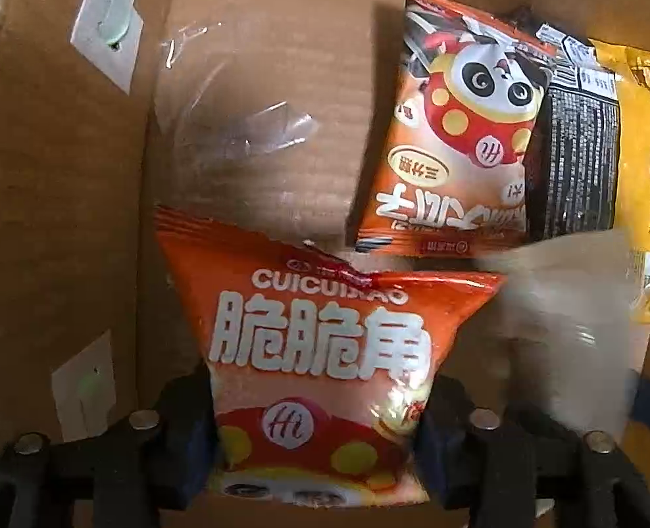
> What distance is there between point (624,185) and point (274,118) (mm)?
Estimated: 158 mm.
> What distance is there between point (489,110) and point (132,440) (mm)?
Estimated: 147 mm.
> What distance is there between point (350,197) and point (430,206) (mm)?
Estimated: 32 mm.
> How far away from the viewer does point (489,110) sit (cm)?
13.2 cm, roughly.
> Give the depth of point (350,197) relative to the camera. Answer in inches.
About 6.2 in.
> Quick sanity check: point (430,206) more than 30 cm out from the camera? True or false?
False.
